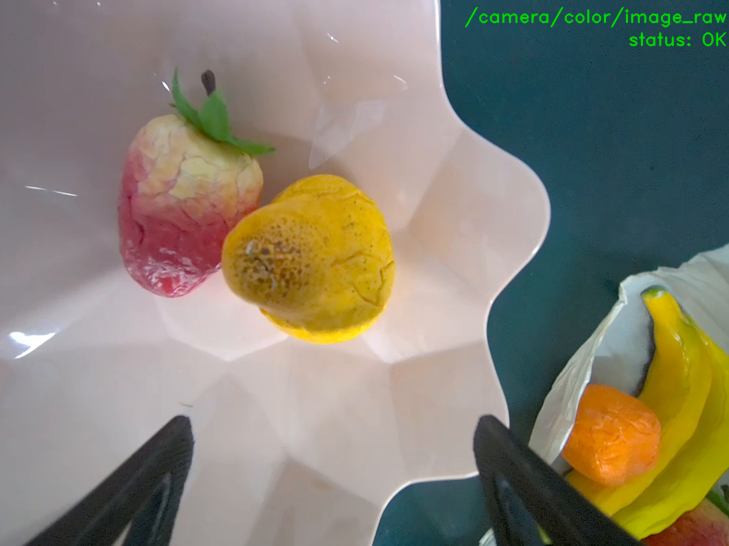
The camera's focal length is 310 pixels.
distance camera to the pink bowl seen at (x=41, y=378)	4.5 inches
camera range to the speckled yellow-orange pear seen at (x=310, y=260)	3.7 inches
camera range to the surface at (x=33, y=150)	3.9 inches
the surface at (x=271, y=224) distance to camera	3.5 inches
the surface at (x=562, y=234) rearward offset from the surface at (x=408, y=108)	3.6 inches
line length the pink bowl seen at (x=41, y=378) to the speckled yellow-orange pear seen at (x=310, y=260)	5.0 inches
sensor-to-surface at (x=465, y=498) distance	9.1 inches
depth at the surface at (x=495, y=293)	5.7 inches
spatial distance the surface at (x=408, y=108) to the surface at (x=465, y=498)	9.6 inches
